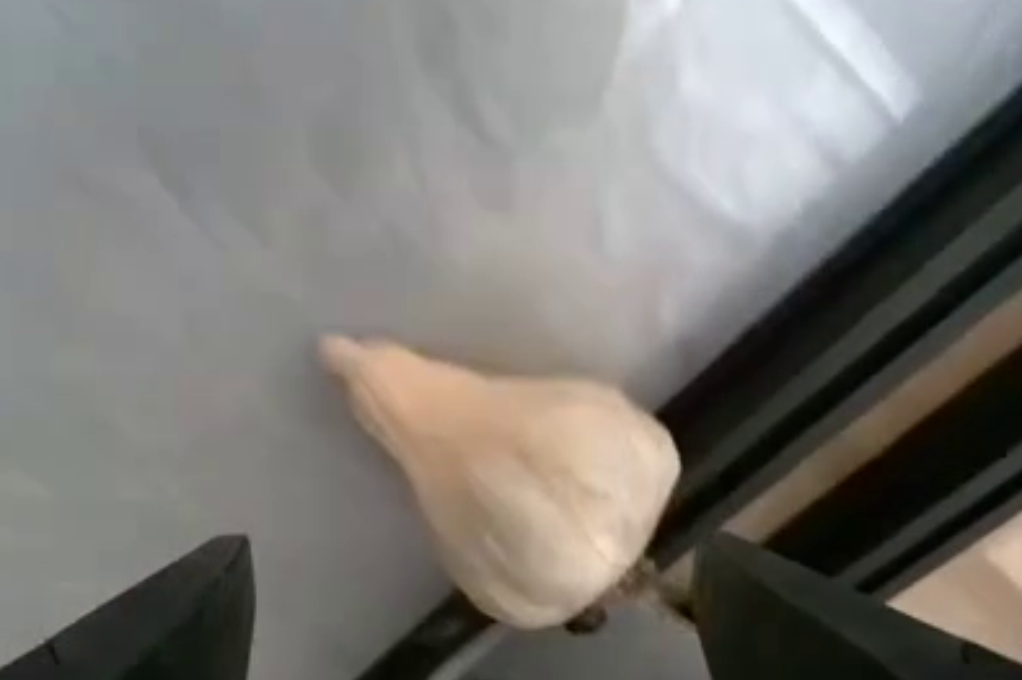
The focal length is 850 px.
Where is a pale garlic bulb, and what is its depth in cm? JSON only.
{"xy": [529, 489], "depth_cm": 13.3}
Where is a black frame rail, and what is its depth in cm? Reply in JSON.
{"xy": [904, 350], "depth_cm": 15.6}
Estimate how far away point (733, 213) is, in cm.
15.8
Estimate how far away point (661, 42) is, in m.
0.140
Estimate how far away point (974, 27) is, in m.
0.143
